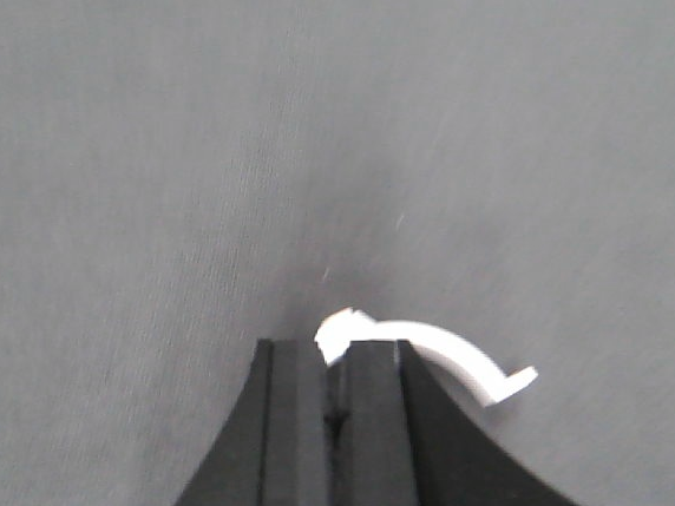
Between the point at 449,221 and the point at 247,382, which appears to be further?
the point at 449,221

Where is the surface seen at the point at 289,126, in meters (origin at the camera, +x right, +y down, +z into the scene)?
(-0.030, -0.080, 0.363)

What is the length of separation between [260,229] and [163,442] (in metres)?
0.12

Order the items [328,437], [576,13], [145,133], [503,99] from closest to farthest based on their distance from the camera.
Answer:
[328,437]
[145,133]
[503,99]
[576,13]

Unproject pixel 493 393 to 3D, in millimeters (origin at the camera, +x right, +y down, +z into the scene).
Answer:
(81, 73, 307)

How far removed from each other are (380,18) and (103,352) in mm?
280

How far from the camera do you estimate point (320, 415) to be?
9.3 centimetres

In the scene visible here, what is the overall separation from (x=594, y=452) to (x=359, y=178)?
0.19m

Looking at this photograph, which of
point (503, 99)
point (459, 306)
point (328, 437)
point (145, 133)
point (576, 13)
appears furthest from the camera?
point (576, 13)

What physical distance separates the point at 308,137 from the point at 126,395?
180mm

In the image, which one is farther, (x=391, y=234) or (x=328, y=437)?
(x=391, y=234)

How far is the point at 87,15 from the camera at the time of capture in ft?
1.26

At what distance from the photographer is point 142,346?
310 mm

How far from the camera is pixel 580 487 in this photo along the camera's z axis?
0.979 feet

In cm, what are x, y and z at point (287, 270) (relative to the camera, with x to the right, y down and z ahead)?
(-2.8, 1.0, 32.9)

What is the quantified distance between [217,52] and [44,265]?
0.17 m

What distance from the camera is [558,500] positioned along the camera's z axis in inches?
2.79

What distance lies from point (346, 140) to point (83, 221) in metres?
0.16

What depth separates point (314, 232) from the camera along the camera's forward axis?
33.9 centimetres

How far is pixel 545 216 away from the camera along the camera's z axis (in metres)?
0.35

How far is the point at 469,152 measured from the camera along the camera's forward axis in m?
0.37

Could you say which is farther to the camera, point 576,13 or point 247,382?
point 576,13

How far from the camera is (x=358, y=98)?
0.38 metres
